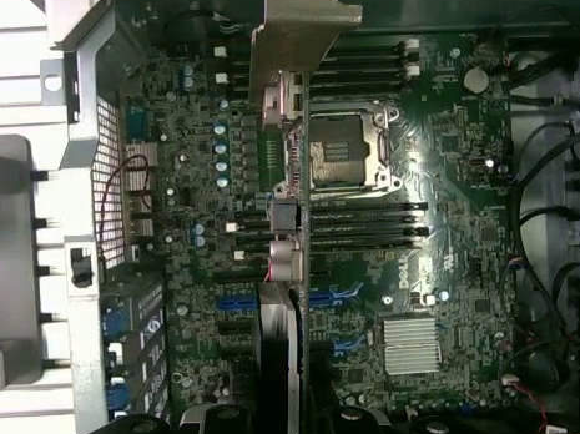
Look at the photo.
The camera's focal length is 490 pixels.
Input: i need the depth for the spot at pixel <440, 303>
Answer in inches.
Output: 15.9 in.
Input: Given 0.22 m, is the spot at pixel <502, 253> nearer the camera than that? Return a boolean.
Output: false
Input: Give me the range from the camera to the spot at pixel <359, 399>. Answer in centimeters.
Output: The depth is 39.9 cm.
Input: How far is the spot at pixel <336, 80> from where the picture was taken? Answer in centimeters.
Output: The camera is 39.2 cm from the spot at pixel <336, 80>.
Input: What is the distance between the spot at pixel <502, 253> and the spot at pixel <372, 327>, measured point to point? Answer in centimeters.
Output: Close to 12.1 cm.
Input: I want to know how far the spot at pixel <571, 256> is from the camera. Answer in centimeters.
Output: Looks like 42.7 cm.
